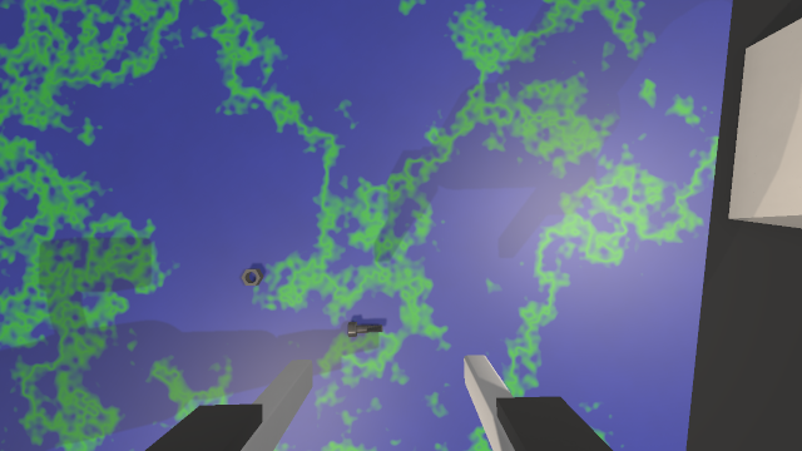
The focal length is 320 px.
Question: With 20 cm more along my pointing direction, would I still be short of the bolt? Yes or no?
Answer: no

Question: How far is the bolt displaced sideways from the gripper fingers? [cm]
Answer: 2.5 cm left

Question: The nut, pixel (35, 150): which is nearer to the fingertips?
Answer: the nut

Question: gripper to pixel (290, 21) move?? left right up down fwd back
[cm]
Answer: 8.5 cm left; 24.3 cm up; 8.9 cm forward

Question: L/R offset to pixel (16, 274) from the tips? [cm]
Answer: 30.4 cm left

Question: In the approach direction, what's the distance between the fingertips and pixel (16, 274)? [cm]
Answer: 9.0 cm

